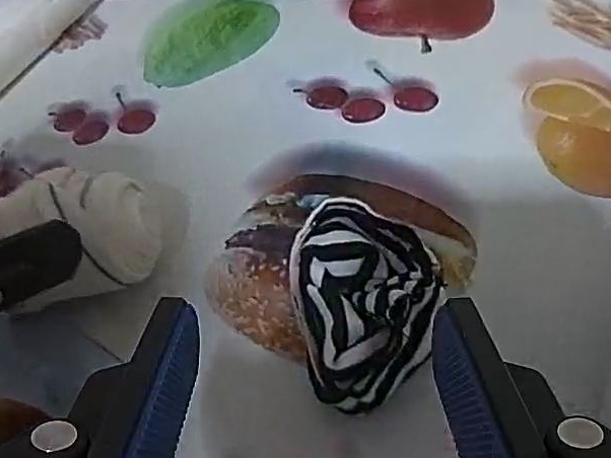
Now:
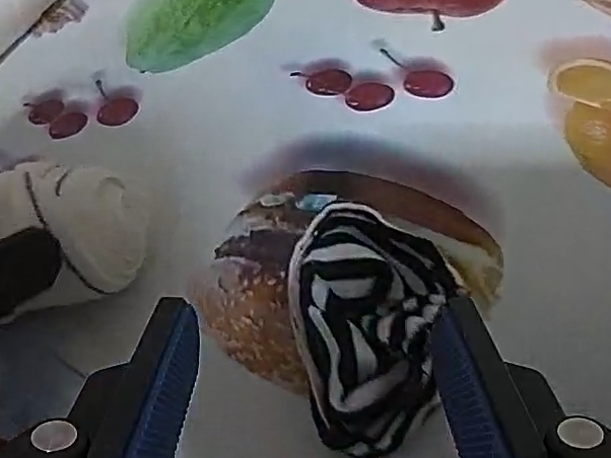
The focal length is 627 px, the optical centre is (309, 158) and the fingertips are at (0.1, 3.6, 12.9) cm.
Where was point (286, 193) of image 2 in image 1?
[288, 193]
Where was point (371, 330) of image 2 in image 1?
[359, 302]
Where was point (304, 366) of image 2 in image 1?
[303, 337]
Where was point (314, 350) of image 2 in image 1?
[311, 321]
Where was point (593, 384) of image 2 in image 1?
[553, 352]
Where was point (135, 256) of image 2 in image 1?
[151, 251]
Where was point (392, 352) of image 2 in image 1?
[377, 319]
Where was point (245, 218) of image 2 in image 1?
[252, 214]
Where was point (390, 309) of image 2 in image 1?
[376, 285]
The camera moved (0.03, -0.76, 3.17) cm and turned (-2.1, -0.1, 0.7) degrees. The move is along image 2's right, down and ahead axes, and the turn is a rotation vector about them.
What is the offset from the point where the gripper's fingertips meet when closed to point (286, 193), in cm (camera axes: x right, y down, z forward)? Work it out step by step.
Match in image 1: (288, 193)
Lens distortion: small
Without the rotation = (288, 193) rotated by (2.1, 0.1, -0.7) degrees = (289, 170)
Parallax in y = 170 − 193 = -23 px
Pixels from centre = 170 − 158 = 12 px
Depth = (focal length × move down − pixels from centre × move ahead) / parallax = (627 × (-0.76) − 12 × 3.17) / (-23) = (-476.52 − 38.04) / (-23) = -514.56 / (-23) = 22.4 cm
Right of the camera = (x − centre x) × depth / focal length = (286 − 309) × 22.4 / 627 = -0.8 cm
Down from the camera = (y − centre y) × depth / focal length = (193 − 158) × 22.4 / 627 = 1.3 cm
Offset = (right, down, depth) − fingertips = (-0.8, 1.3, 22.4) − (0.1, 3.6, 12.9) = (-0.9, -2.3, 9.5) cm
Between the fingers? no
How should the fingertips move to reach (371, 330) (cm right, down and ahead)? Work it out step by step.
Match in image 1: (359, 302)
Lens distortion: small
Without the rotation = (359, 302) rotated by (2.1, 0.1, -0.7) degrees = (361, 277)
Parallax in y = 277 − 330 = -53 px
Pixels from centre = 277 − 158 = 119 px
Depth = (focal length × move down − pixels from centre × move ahead) / parallax = (627 × (-0.76) − 119 × 3.17) / (-53) = (-476.52 − 377.23) / (-53) = -853.75 / (-53) = 16.1 cm
Right of the camera ≈ 1.6 cm
Down from the camera ≈ 4.6 cm
Offset = (right, down, depth) − fingertips = (1.6, 4.6, 16.1) − (0.1, 3.6, 12.9) = (1.5, 1.0, 3.2) cm
Between the fingers? no
